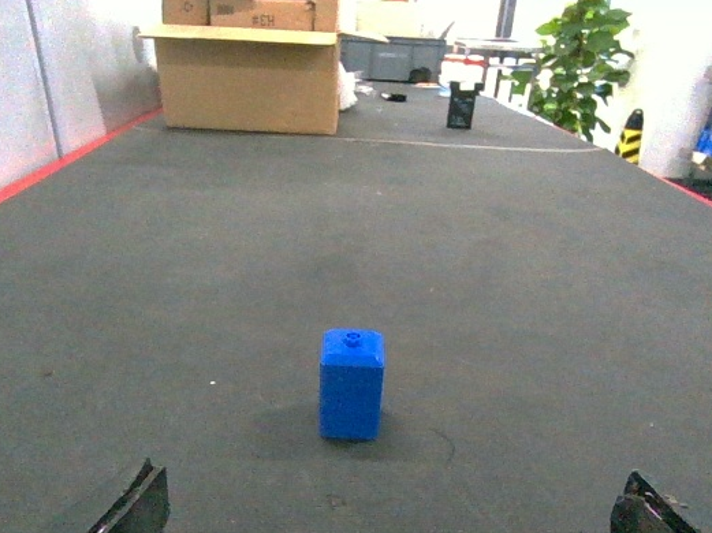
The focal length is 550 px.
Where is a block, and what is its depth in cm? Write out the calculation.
Location: (351, 383)
Opposite edges: (349, 439), (353, 329)
Span in the image = sqrt((353 - 349)^2 + (439 - 329)^2) = 110 px
Actual span ≈ 8.2 cm
Distance from the camera = focal length * actual span / span in the image = 550 * 8.2 / 110 = 41.0 cm
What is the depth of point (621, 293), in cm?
68.4
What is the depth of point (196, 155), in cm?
120.8
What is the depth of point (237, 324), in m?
0.563
